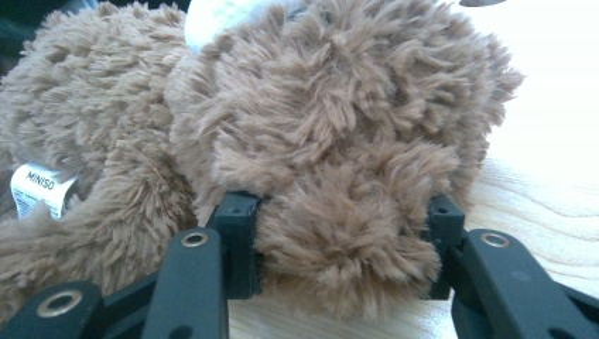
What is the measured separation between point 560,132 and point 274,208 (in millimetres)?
170

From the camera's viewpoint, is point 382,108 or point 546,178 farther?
point 546,178

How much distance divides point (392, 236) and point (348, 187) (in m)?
0.016

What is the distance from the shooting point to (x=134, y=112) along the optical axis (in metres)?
0.138

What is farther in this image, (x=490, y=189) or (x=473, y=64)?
(x=490, y=189)

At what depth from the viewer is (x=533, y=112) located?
7.07 inches

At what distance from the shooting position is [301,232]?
0.257 feet

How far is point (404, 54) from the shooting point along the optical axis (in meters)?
0.084

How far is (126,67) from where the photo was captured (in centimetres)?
14.7

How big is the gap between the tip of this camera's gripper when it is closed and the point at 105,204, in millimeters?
85

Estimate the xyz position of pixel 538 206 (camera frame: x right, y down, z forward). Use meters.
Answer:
(0.105, 0.017, 0.133)

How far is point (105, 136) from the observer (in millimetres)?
138

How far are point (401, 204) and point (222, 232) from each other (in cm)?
4.6

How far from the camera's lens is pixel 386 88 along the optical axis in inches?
3.33

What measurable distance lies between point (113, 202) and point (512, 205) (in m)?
0.169

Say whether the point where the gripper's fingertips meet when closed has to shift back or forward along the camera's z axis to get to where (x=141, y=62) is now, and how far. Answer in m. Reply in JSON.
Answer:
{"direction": "forward", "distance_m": 0.035}

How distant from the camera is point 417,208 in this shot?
0.077 meters

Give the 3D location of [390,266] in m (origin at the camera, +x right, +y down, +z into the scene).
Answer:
(0.022, 0.024, 0.075)

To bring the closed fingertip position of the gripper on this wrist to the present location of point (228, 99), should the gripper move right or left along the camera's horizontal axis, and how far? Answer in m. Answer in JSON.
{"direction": "left", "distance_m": 0.030}

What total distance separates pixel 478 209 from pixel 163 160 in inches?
5.57

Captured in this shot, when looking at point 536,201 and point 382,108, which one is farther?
point 536,201

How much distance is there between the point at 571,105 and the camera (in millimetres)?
175

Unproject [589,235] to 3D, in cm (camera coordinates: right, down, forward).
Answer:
(11.3, 2.6, 11.9)

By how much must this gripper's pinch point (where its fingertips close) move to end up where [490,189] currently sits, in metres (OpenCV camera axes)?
(0.083, 0.003, 0.033)

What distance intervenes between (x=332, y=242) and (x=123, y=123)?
110 millimetres
